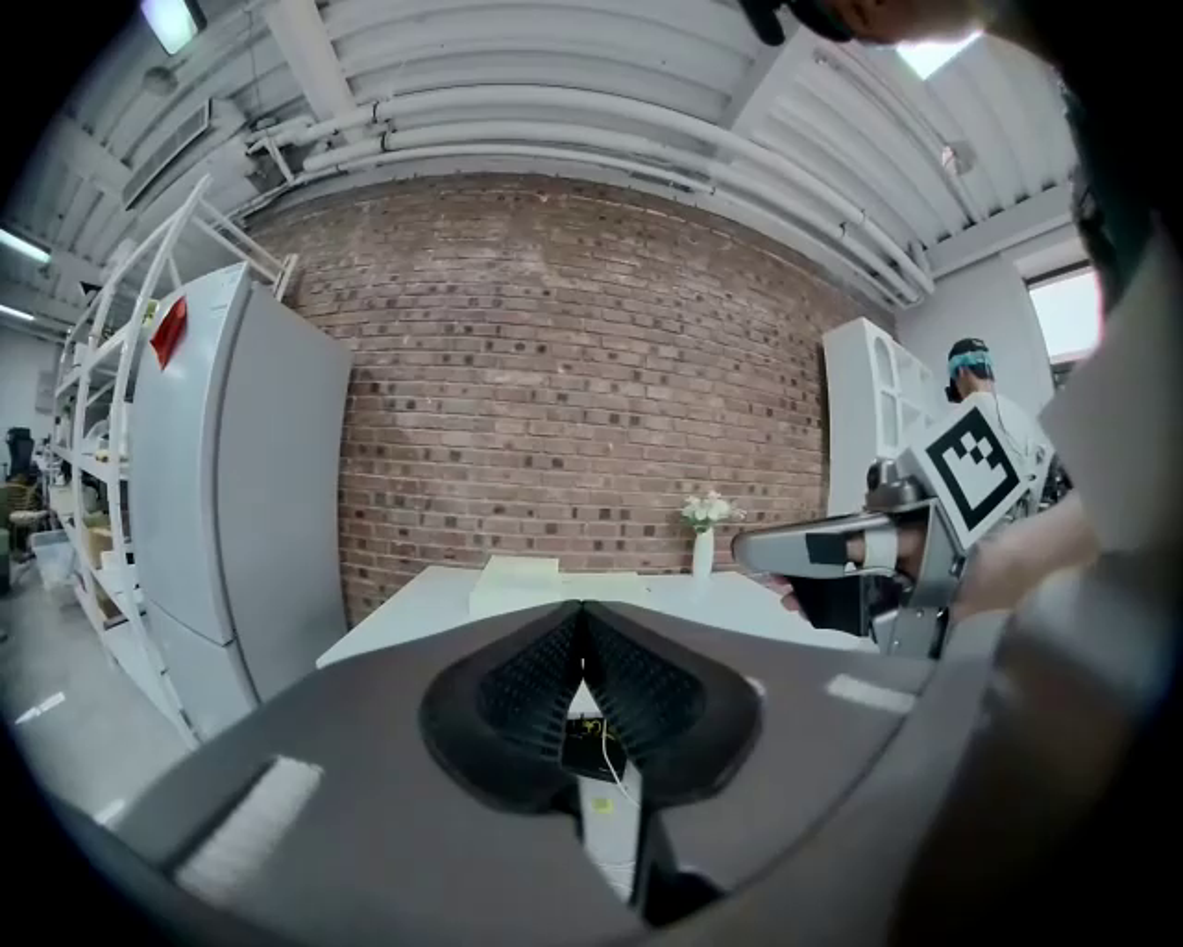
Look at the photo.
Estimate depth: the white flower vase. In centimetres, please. Approximately 100.0 cm.
